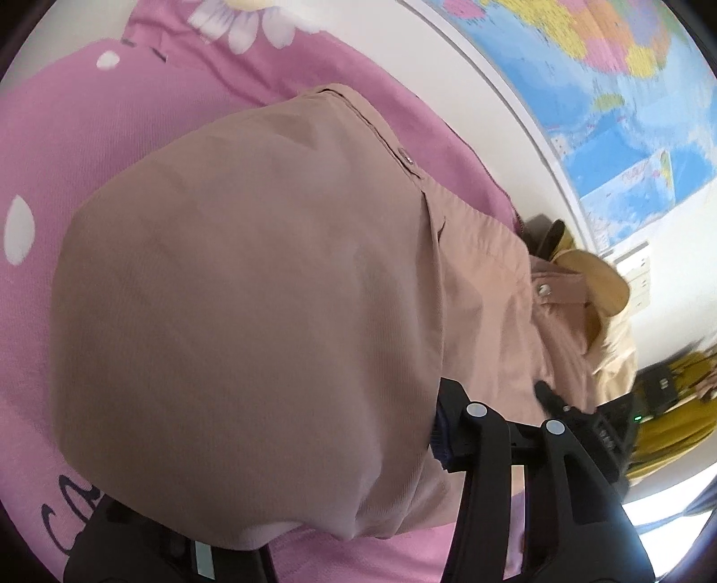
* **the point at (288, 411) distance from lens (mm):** 72
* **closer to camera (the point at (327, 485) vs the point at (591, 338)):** point at (327, 485)
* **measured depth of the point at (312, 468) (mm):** 69
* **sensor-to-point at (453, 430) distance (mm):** 75
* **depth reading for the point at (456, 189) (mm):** 279
